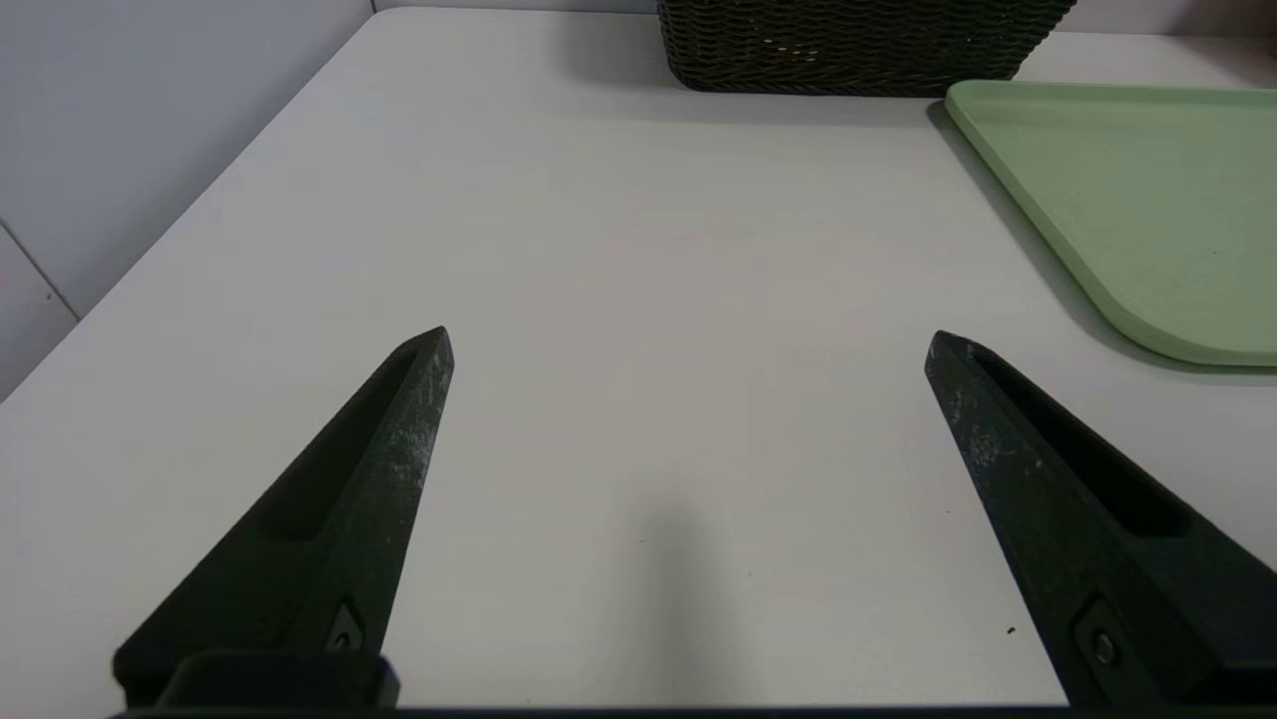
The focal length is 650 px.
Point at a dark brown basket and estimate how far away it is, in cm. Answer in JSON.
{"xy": [746, 46], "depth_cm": 41.0}
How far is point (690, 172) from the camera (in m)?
0.357
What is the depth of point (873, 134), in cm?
39.9
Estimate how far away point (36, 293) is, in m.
0.249
